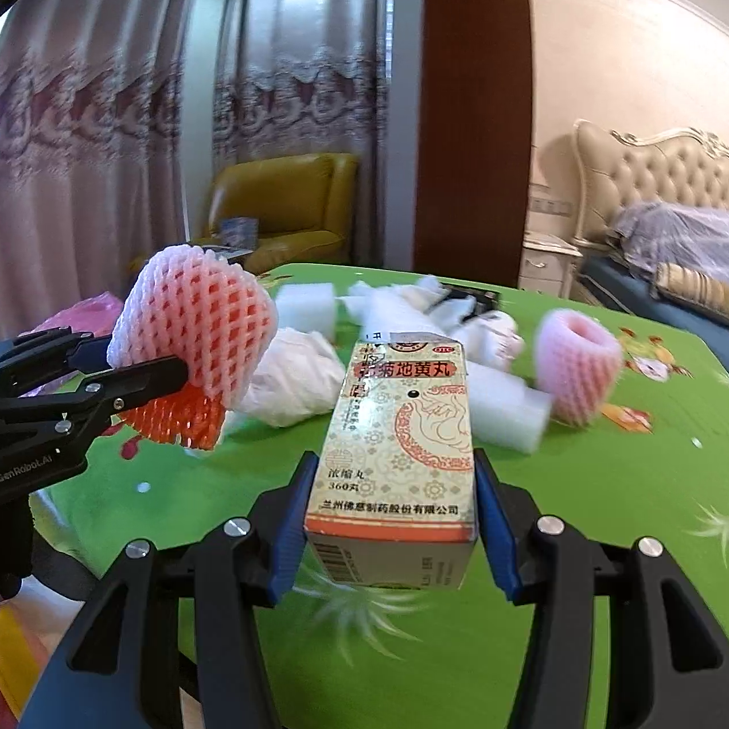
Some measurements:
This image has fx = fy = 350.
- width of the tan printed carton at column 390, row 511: 4.8 centimetres
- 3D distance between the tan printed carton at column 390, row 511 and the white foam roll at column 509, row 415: 15.6 centimetres
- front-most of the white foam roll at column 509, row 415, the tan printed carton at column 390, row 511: the tan printed carton
